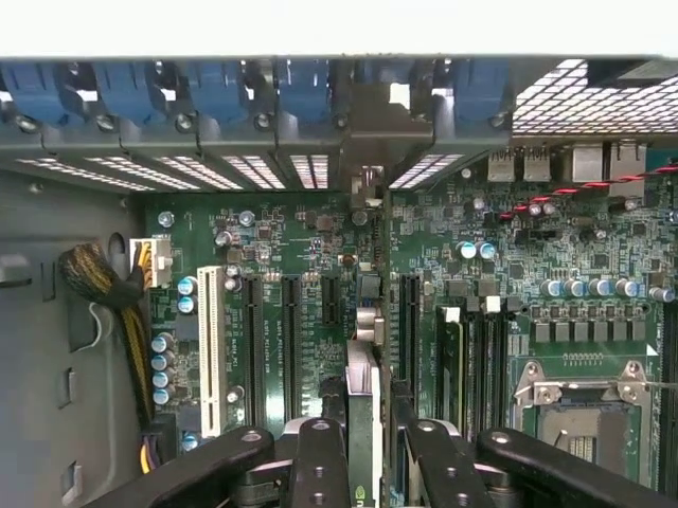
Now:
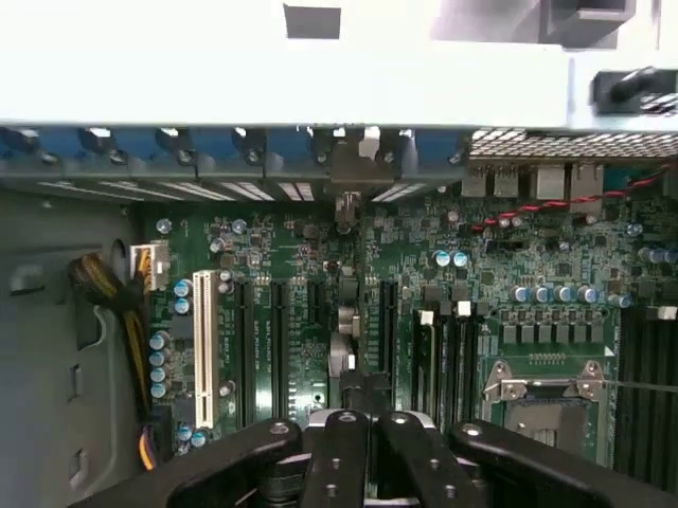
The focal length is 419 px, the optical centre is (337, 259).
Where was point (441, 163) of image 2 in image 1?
[481, 126]
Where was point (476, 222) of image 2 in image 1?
[503, 210]
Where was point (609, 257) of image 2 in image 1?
[649, 247]
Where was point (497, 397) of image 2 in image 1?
[529, 401]
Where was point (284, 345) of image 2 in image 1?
[296, 346]
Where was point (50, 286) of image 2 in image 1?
[38, 280]
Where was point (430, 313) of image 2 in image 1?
[456, 310]
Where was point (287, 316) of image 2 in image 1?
[299, 315]
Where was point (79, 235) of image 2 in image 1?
[73, 225]
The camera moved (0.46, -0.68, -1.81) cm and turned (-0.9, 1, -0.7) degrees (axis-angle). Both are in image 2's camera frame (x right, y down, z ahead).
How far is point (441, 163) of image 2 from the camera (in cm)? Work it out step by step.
Same point in image 1: (481, 126)
Lens distortion: small
Corrected for the turn = (481, 126) rotated by (0.9, -1, 0.7) degrees = (475, 121)
Shift in y = 121 − 163 = -42 px
Pixels from centre = 121 − 259 = -138 px
Depth = (focal length × move down − pixels from centre × move ahead) / shift = (419 × (-0.68) − (-138) × (-1.81)) / (-42) = (-284.92 − 249.78) / (-42) = -534.7 / (-42) = 12.7 cm
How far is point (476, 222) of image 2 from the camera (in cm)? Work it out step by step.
Same point in image 1: (503, 210)
Lens distortion: small
Corrected for the turn = (503, 210) rotated by (0.9, -1, 0.7) degrees = (496, 206)
Shift in x = 496 − 476 = 20 px
Pixels from centre = 496 − 337 = 159 px
Depth = (focal length × move right − pixels from centre × move ahead) / shift = (419 × 0.46 − 159 × (-1.81)) / 20 = (192.74 − (-287.79)) / 20 = 480.53 / 20 = 24.0 cm
